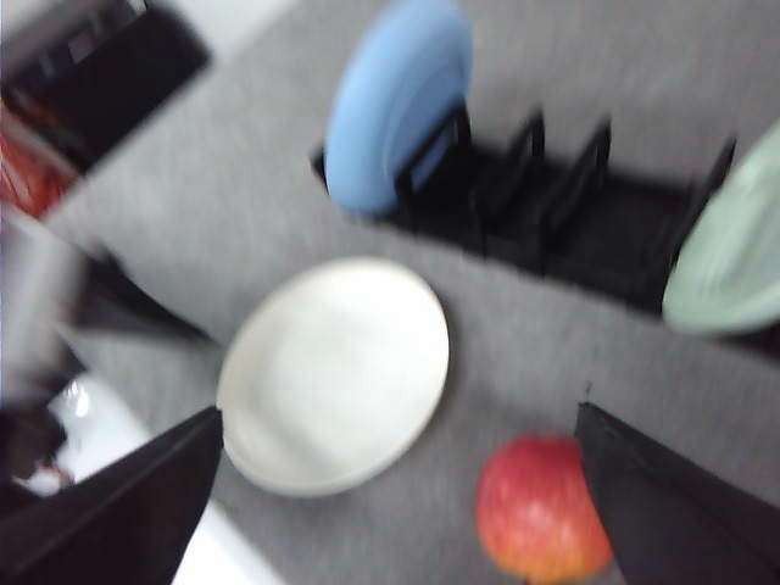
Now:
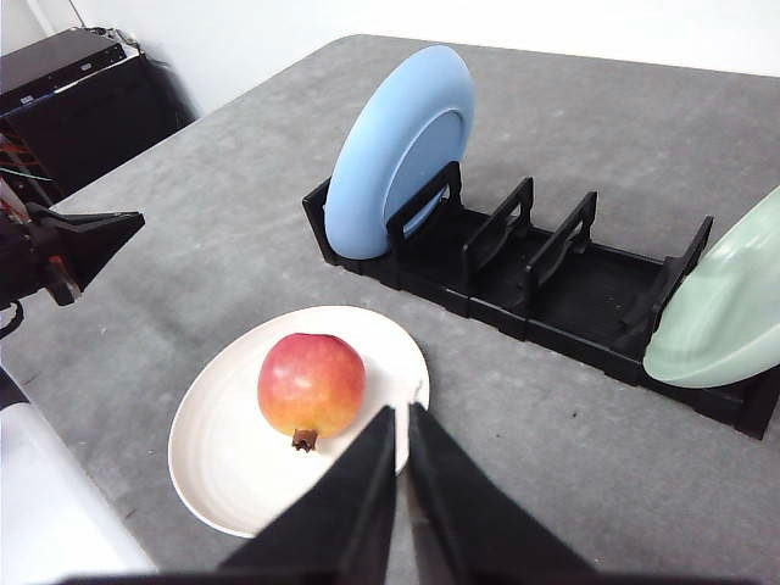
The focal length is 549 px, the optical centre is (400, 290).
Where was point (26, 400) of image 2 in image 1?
[88, 371]
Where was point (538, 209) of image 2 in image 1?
[555, 132]
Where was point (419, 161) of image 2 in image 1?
[420, 106]
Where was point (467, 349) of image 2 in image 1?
[487, 293]
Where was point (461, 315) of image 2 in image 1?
[479, 255]
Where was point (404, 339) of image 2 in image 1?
[423, 295]
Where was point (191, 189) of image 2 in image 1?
[209, 149]
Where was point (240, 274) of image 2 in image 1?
[265, 235]
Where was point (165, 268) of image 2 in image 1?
[195, 236]
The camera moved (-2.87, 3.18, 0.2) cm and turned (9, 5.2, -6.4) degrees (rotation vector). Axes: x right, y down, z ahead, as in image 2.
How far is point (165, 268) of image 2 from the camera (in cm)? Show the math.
Match in image 1: (195, 236)
Lens distortion: small
With the camera's turn undone = (195, 236) rotated by (-9, -5.2, 6.4) degrees = (140, 296)
Disparity in y = 296 - 268 = 28 px
Pixels from centre = 296 - 290 = 6 px
Depth = (focal length × move down - pixels from centre × move ahead) / disparity = (549 × 3.18 - 6 × 0.2) / 28 = (1745.82 - 1.2) / 28 = 1744.62 / 28 = 62.3 cm
